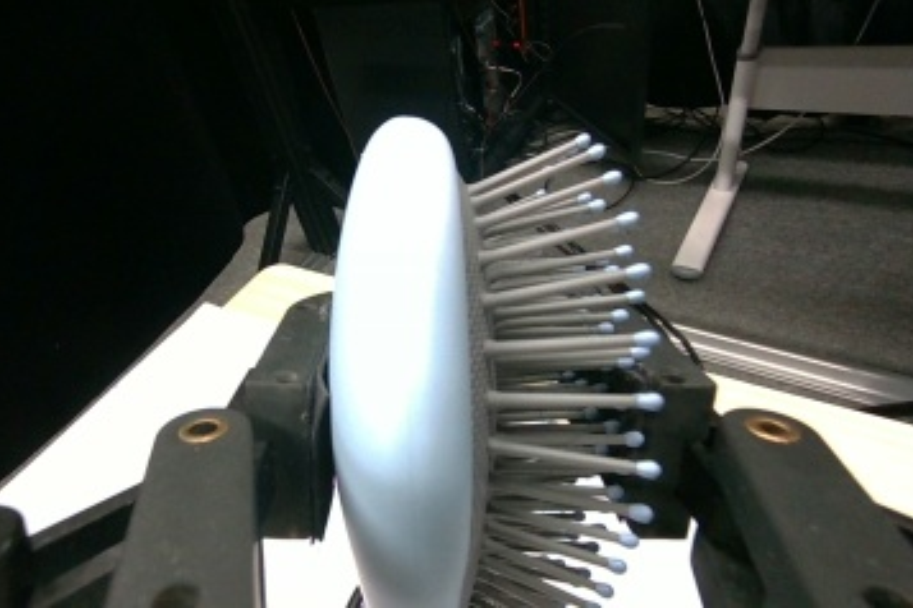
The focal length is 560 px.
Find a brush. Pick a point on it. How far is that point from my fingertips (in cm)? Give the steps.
Where the fingertips would meet: at (452, 332), depth ≈ 11.2 cm
Brush: at (466, 537), depth ≈ 7.0 cm
Forward = object depth - fingertip depth = 7.0 - 11.2 = -4.2 cm
Right of the fingertips ≈ -0.1 cm
Down from the fingertips ≈ 2.3 cm
Distance = √(forward² + right² + down²) = √((-4.2)² + (-0.1)² + 2.3²) = 4.8 cm
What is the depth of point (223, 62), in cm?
131.2
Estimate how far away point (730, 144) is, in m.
1.413
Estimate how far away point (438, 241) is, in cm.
7.2
